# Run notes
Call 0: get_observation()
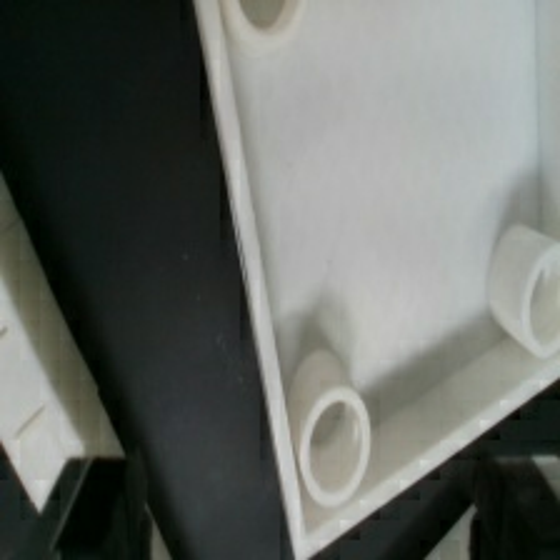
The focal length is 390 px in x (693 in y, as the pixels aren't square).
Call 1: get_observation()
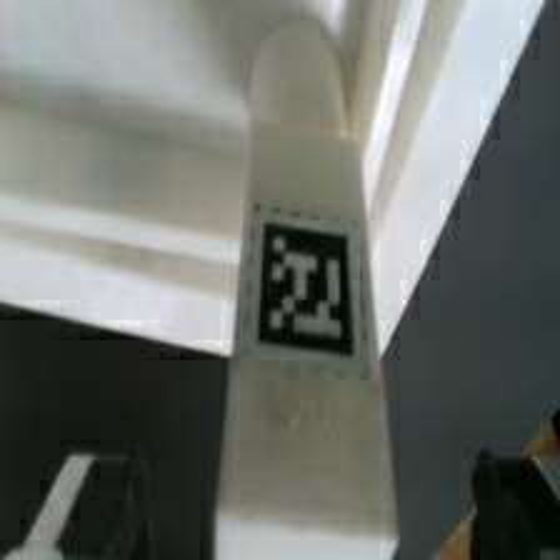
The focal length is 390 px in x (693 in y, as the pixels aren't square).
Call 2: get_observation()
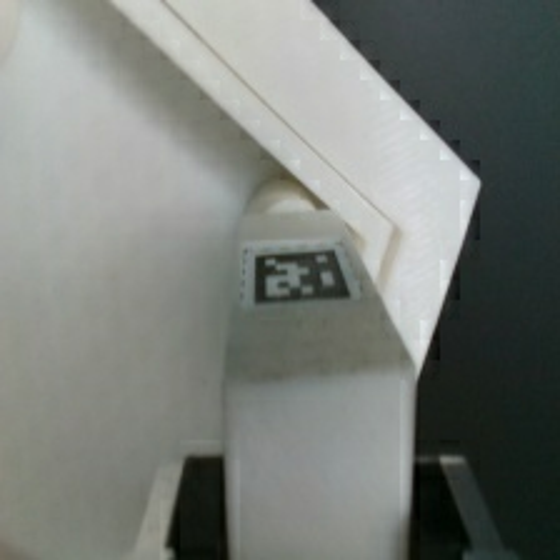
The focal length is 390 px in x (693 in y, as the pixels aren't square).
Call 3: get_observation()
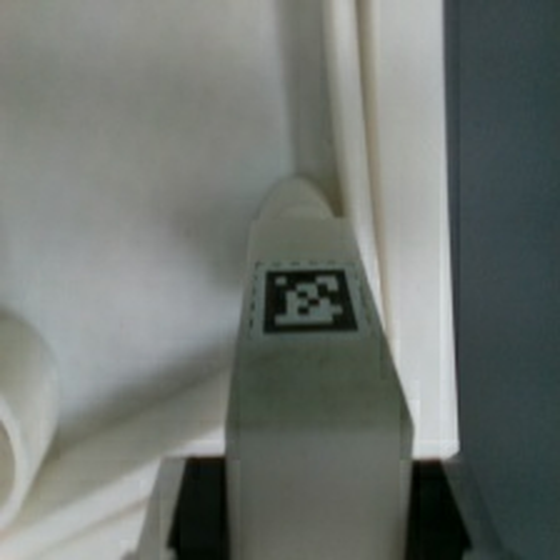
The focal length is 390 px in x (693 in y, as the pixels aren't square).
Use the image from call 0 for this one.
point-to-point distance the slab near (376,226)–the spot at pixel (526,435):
0.132 m
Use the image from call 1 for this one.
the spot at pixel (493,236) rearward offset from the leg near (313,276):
0.086 m
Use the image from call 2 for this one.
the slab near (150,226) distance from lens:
0.145 m
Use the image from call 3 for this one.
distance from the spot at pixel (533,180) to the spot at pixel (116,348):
0.169 m
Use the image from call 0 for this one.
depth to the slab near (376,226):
0.192 m
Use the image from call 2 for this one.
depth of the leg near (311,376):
0.064 m
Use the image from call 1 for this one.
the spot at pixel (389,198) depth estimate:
0.130 m
